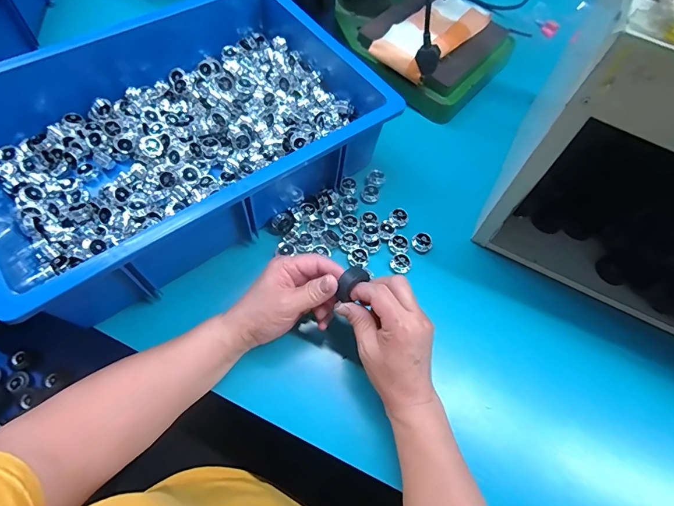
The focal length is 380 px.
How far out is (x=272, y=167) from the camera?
38.9cm

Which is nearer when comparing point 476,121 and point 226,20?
point 226,20

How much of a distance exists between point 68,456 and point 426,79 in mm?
606

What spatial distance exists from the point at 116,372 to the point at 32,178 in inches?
11.48

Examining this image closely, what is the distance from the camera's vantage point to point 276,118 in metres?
0.514

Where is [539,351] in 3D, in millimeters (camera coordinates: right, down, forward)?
(242, 118, 455)

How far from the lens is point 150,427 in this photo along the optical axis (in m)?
0.343

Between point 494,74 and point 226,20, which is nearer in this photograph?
point 226,20

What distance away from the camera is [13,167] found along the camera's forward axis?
1.502 feet

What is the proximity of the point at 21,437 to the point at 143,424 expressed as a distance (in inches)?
3.38

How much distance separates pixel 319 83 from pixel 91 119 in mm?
308

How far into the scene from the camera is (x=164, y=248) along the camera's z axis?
0.421 meters

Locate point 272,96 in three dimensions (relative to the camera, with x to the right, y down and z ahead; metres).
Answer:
(-0.089, -0.217, 0.527)

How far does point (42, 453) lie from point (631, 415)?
57.0 cm

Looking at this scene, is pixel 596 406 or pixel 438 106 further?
pixel 438 106

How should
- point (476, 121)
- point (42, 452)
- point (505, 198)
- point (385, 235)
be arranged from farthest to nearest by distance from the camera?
point (476, 121)
point (385, 235)
point (505, 198)
point (42, 452)

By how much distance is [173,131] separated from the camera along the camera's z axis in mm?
498

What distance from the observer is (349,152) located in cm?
51.0

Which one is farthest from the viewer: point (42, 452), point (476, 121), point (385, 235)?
point (476, 121)

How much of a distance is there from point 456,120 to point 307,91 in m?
0.254

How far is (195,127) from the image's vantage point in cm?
50.5

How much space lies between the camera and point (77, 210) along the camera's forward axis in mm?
440

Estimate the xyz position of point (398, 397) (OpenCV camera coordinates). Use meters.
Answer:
(0.055, 0.128, 0.337)
